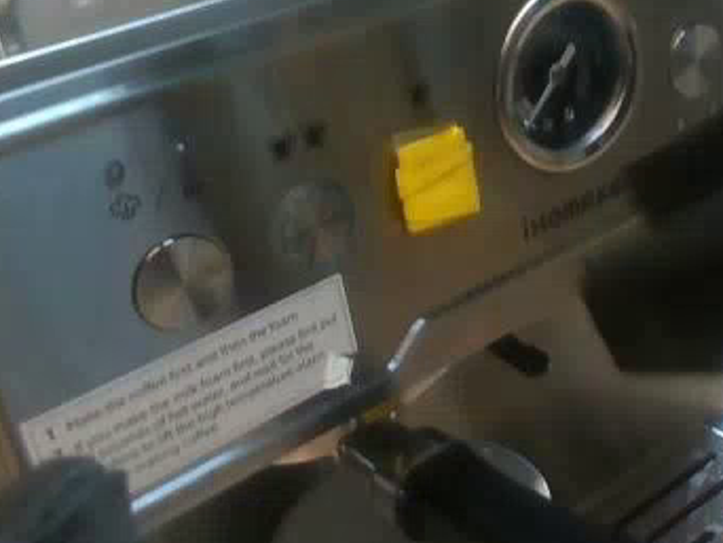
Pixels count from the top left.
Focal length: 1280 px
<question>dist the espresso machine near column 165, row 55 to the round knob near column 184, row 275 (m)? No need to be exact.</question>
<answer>0.04 meters.</answer>
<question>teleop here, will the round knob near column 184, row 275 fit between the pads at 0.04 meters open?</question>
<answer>Yes.</answer>
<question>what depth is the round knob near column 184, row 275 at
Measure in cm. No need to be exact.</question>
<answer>24 centimeters.</answer>
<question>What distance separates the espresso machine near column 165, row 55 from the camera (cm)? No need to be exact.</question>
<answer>23 centimeters.</answer>
